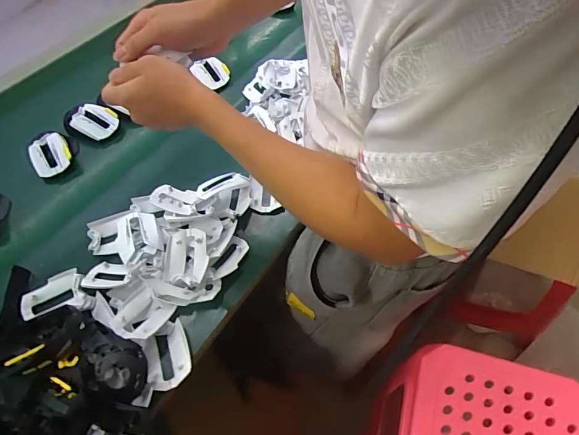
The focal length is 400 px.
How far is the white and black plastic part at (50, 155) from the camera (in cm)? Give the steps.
Opposite edges: (41, 134), (60, 174)
Physical size ≈ 7.5 cm
Size in the image = √((60 − 41)² + (174 − 134)²) = 44 px
Depth = focal length × physical size / size in the image = 400 × 7.5 / 44 = 68.2 cm
